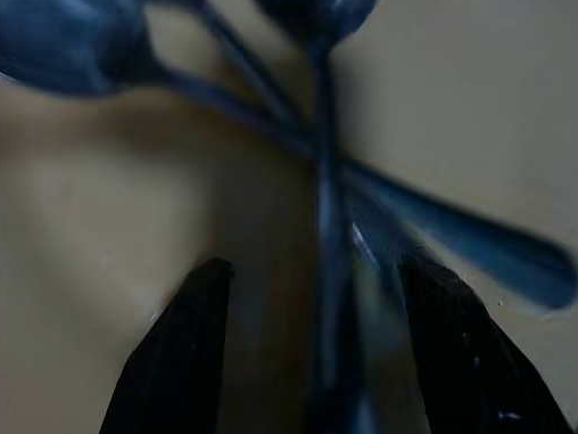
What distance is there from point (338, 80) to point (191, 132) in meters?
0.040

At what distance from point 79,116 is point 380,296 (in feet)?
0.276

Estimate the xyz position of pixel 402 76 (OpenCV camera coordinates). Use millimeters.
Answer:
(30, -38, 125)

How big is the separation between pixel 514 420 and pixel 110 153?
9.8cm

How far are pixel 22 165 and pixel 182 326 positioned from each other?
0.185 feet

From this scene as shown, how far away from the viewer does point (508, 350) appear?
77 millimetres

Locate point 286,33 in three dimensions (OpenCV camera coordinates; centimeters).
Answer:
(-0.1, -4.6, 11.5)

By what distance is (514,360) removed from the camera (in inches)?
2.98

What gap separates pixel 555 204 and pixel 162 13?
0.382 feet

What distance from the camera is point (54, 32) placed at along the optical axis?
0.325ft

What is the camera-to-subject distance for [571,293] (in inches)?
4.83

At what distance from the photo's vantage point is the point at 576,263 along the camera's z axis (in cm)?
12.4

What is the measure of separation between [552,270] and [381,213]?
0.049 meters

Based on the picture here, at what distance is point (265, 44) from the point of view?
11.4 cm

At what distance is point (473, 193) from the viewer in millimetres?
127

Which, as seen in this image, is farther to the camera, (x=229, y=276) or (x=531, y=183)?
(x=531, y=183)

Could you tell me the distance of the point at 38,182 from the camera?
4.14 inches

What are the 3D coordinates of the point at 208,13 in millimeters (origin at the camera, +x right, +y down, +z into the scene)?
(-20, -50, 111)

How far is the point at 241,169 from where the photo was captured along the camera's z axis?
0.377 feet

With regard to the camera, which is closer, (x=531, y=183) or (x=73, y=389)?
(x=73, y=389)
